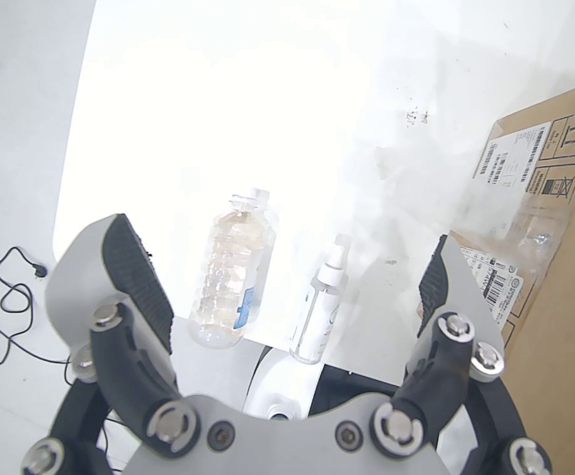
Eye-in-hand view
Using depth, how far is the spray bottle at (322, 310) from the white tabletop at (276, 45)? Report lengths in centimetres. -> About 30.2 centimetres.
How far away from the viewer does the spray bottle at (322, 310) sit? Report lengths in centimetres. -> About 33.6 centimetres.
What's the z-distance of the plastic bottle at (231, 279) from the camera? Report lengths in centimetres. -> About 38.2 centimetres.
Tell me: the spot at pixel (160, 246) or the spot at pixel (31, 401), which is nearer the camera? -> The spot at pixel (160, 246).
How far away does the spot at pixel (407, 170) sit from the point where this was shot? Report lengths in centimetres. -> About 33.6 centimetres.
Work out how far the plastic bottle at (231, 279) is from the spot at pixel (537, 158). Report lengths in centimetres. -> About 32.7 centimetres.
